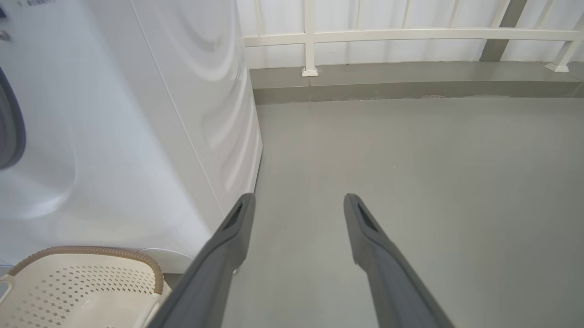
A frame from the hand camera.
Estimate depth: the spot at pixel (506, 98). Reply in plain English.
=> The depth is 86.0 cm.
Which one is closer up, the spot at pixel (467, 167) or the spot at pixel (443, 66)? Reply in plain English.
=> Closer: the spot at pixel (467, 167)
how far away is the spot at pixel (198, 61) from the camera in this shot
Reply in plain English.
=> I'd estimate 29.0 cm.
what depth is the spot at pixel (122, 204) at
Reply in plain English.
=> Somewhere near 27.6 cm.
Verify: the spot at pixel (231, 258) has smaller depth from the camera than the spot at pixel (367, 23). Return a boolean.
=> true
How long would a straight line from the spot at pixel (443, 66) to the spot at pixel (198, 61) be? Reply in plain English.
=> Just about 111.8 cm.
